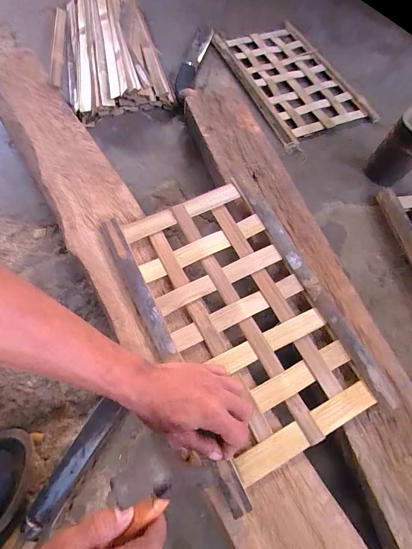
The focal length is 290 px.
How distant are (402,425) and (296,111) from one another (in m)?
0.585

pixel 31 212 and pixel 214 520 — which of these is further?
pixel 31 212

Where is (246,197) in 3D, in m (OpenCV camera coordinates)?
(0.061, -0.116, 0.441)

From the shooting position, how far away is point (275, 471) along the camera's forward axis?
321 millimetres

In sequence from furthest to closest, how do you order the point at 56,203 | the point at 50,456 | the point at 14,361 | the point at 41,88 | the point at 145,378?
the point at 41,88 → the point at 56,203 → the point at 50,456 → the point at 145,378 → the point at 14,361

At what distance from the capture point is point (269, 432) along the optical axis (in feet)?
1.102

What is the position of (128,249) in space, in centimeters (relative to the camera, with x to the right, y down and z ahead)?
(-10.9, -3.5, 41.3)

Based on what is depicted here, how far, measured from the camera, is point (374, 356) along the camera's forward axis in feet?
1.217

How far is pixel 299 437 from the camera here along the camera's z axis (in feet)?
1.096

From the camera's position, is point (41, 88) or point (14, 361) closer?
point (14, 361)

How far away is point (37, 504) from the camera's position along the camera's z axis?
33.1 cm

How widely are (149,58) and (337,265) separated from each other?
659 millimetres

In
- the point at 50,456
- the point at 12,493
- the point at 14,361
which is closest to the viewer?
the point at 14,361

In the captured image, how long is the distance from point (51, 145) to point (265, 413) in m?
0.524

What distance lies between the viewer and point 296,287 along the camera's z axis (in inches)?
15.84

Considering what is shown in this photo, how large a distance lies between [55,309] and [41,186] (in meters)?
0.310

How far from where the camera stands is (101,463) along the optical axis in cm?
35.9

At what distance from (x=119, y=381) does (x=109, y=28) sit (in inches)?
27.34

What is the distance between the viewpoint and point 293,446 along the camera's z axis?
330 mm

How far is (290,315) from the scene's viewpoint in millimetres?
391

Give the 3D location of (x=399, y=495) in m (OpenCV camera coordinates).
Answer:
(0.210, 0.240, 0.319)

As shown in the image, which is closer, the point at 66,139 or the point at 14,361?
the point at 14,361

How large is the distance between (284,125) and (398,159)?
0.222 meters
